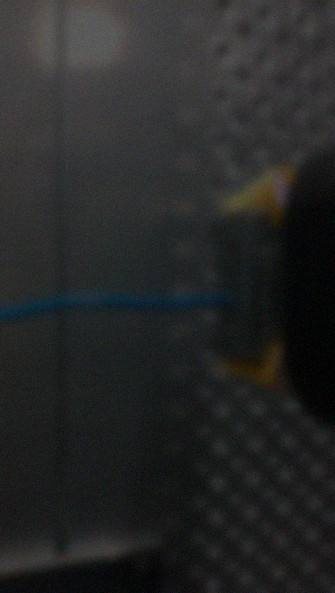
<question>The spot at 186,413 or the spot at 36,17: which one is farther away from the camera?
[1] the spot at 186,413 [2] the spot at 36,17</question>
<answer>[1] the spot at 186,413</answer>
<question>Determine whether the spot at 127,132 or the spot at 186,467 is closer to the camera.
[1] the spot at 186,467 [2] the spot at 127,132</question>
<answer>[2] the spot at 127,132</answer>
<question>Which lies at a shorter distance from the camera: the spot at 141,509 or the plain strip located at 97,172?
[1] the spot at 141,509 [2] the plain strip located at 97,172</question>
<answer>[2] the plain strip located at 97,172</answer>
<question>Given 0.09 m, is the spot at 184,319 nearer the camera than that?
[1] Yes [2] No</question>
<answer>[2] No</answer>
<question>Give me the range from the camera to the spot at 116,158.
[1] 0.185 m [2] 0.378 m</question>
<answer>[1] 0.185 m</answer>
